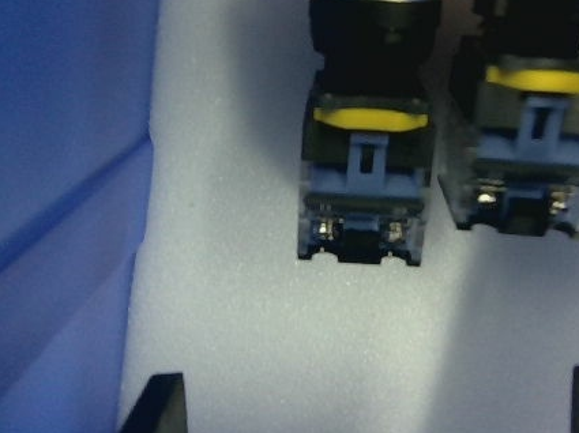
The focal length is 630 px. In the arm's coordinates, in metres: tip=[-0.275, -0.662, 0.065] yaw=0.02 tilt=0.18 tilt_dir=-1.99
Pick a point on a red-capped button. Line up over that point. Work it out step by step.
Red-capped button: pixel (544, 59)
Spot straight below the gripper: (375, 299)
Offset right in the picture ≈ 0.037 m
Offset up in the picture ≈ 0.082 m
Picture right, in the arm's axes = (cos(yaw), sin(yaw)) = (cos(0.02), sin(0.02)) = (1.000, 0.020)
Picture up, in the arm's axes = (-sin(yaw), cos(yaw)) = (-0.020, 1.000)
Move = offset right · picture right + offset up · picture up = 0.037 · (1.000, 0.020) + 0.082 · (-0.020, 1.000) = (0.035, 0.083) m
New position = tip + move = (-0.275, -0.662) + (0.035, 0.083) = (-0.240, -0.579) m
Distance to move = √(0.035² + 0.083²) = 0.090 m
Lined up before the move (within 0.02 m)? 0.090 ≥ 0.02, so no
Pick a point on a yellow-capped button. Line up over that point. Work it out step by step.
Yellow-capped button: pixel (369, 86)
Spot straight below the gripper: (375, 299)
Offset right in the picture ≈ -0.001 m
Offset up in the picture ≈ 0.076 m
Picture right, in the arm's axes = (cos(yaw), sin(yaw)) = (cos(0.02), sin(0.02)) = (1.000, 0.020)
Picture up, in the arm's axes = (-sin(yaw), cos(yaw)) = (-0.020, 1.000)
Move = offset right · picture right + offset up · picture up = -0.001 · (1.000, 0.020) + 0.076 · (-0.020, 1.000) = (-0.003, 0.076) m
New position = tip + move = (-0.275, -0.662) + (-0.003, 0.076) = (-0.278, -0.586) m
Distance to move = √((-0.003)² + 0.076²) = 0.076 m
Lined up before the move (within 0.02 m)? 0.076 ≥ 0.02, so no
